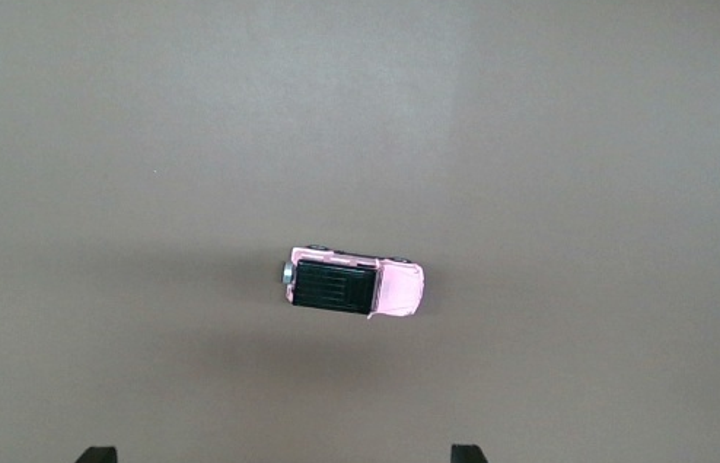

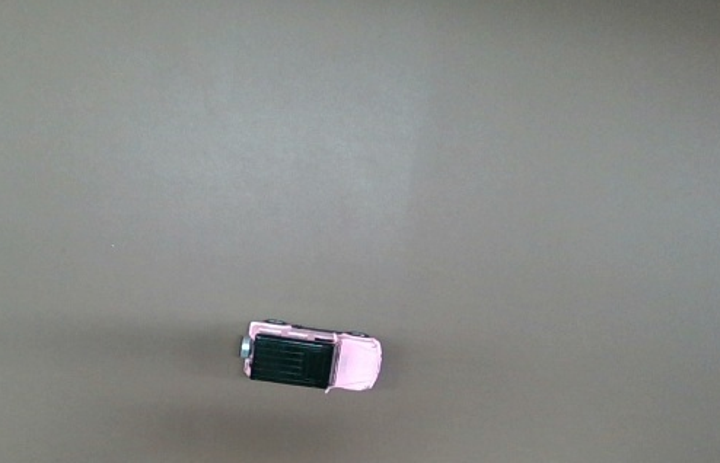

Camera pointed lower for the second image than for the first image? no
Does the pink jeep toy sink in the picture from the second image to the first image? no
